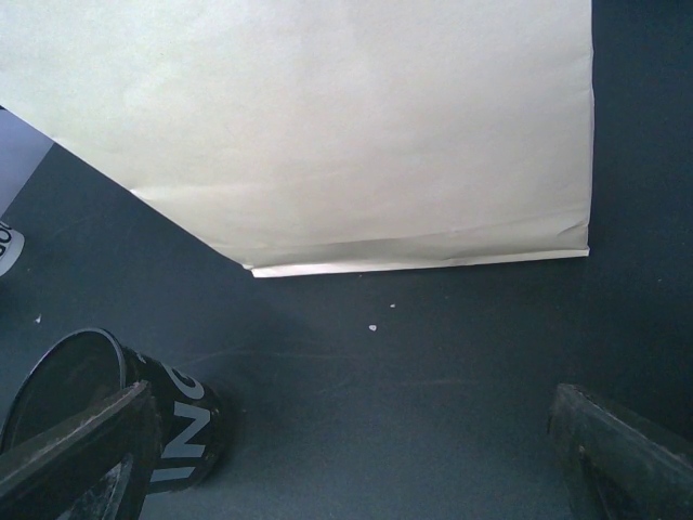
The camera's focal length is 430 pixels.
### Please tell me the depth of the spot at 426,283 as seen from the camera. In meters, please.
0.248

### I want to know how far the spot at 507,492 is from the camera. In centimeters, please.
18.7

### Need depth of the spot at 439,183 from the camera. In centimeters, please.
16.8

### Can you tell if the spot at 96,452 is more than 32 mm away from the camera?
yes

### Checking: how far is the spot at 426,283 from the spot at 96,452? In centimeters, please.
19.9

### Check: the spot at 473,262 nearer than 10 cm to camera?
no

